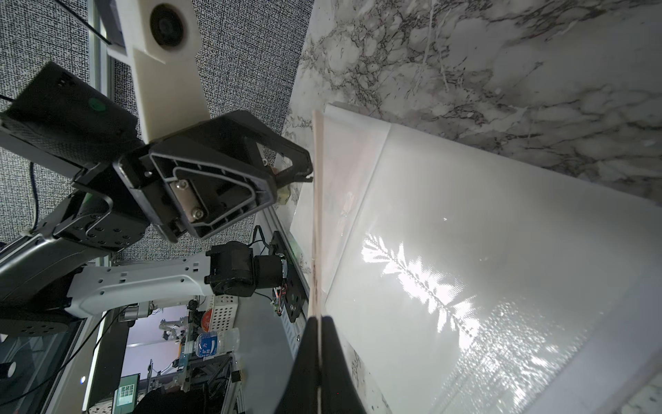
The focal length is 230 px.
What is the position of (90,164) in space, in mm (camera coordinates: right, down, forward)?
(-179, -26, 178)

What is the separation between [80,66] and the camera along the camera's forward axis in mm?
472

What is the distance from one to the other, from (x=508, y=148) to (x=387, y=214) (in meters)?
0.116

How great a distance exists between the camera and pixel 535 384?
0.143 m

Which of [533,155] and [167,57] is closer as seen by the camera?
[167,57]

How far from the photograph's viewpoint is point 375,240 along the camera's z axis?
26.3 centimetres

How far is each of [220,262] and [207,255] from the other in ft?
0.102

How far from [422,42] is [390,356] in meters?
0.317

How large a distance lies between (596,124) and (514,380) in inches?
6.20

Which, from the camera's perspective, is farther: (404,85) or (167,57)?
(404,85)

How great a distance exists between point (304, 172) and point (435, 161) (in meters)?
0.122

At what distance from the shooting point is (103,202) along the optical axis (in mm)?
219

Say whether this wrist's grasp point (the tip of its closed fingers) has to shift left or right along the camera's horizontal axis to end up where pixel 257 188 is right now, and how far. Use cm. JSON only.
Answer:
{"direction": "left", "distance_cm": 4.2}

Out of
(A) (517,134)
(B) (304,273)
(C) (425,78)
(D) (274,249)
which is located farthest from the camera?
(D) (274,249)

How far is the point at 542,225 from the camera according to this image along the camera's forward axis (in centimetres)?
14.6

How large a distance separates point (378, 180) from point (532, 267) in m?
0.155

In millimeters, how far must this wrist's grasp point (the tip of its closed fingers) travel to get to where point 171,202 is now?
128

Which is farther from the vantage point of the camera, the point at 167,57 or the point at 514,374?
the point at 514,374

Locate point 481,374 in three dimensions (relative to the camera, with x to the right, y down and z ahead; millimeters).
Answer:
(115, 116, 166)

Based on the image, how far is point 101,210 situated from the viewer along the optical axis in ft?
0.720

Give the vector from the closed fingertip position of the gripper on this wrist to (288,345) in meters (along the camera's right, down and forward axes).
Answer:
(-0.070, 0.221, 0.371)

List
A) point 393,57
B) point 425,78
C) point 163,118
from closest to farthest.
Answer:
point 163,118
point 425,78
point 393,57

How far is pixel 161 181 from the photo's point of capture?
0.150m

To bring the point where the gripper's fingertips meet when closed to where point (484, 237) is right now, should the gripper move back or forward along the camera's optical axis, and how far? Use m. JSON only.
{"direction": "forward", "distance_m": 0.076}

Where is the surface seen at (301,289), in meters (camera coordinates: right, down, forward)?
(-0.038, 0.155, 0.432)

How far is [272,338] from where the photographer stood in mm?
545

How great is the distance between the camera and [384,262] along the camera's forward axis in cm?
24.8
